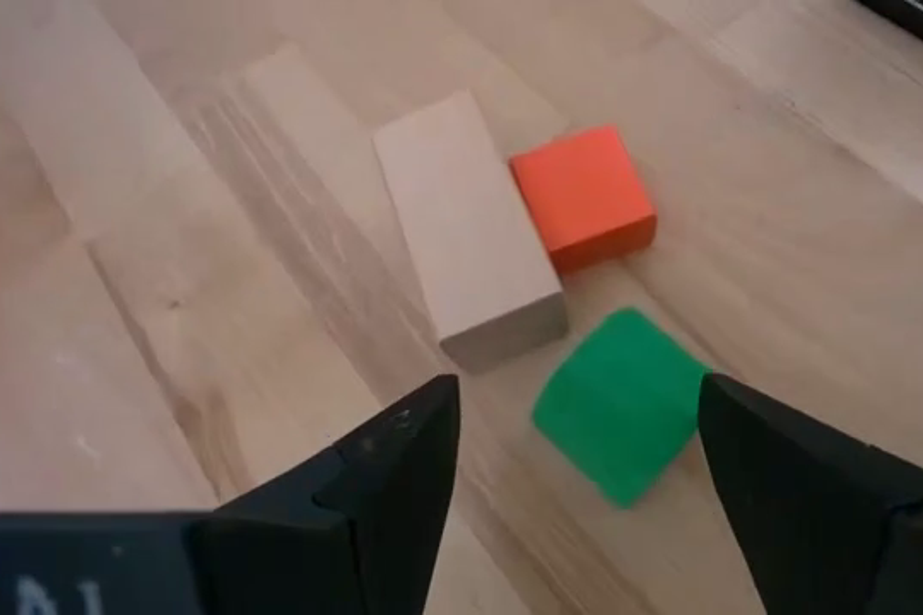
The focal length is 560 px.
Question: Estimate the left/right move needed to align the gripper with the green block at column 619, row 407.
Answer: Right: 0.9cm

